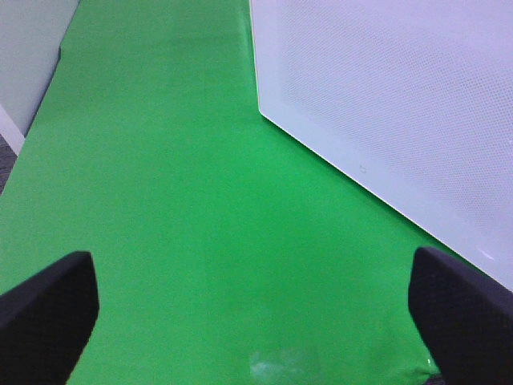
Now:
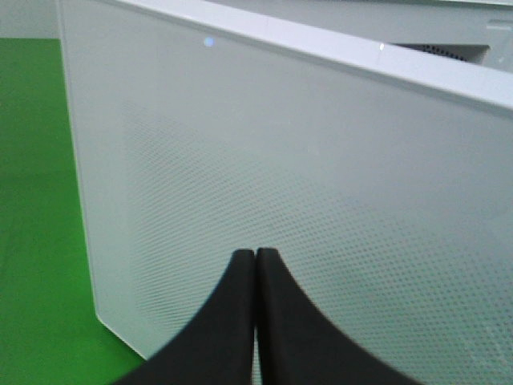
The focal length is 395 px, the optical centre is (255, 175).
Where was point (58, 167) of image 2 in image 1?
[223, 25]
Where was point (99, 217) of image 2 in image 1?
[259, 37]
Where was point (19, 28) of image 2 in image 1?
out of view
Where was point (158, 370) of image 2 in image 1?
on the gripper
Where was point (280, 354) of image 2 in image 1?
on the gripper
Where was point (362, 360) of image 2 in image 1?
on the gripper
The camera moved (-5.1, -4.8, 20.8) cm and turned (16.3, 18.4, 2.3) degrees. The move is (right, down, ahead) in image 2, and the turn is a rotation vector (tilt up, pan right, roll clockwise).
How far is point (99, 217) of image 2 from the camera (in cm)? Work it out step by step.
Same point in image 1: (259, 37)
Lens distortion: small
With the camera's turn undone = (259, 37) rotated by (-16.3, -18.4, -2.3) degrees = (127, 154)
Parallax in y = 154 - 217 = -63 px
Pixels from centre = 154 - 175 = -21 px
Depth = (focal length * move down - pixels from centre * move ahead) / parallax = (395 * (-4.8) - (-21) * 20.8) / (-63) = (-1896 - (-436.8)) / (-63) = -1459.2 / (-63) = 23.2 cm
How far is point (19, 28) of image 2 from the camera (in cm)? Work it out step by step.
Same point in image 1: out of view, so can't triangulate
Depth by eye: about 82.6 cm
